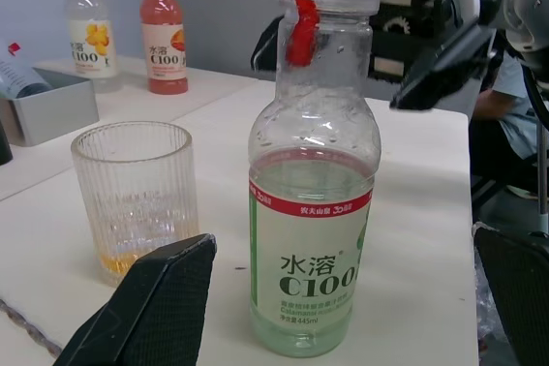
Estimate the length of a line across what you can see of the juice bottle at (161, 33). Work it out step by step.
Actual size ≈ 6.0 cm
Edges: (144, 36), (183, 31)
Size in pixels = √((183 - 144)² + (36 - 31)²) = 39 px
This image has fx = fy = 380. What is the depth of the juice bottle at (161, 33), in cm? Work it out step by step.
Depth = focal length · actual size / size in pixels = 380 · 6.0 / 39 = 58.5 cm
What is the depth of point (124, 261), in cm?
24.0
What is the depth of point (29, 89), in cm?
44.4
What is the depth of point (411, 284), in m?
0.277
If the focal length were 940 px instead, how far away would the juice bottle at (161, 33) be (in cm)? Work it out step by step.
Depth = focal length · actual size / size in pixels = 940 · 6.0 / 39 = 144.6 cm
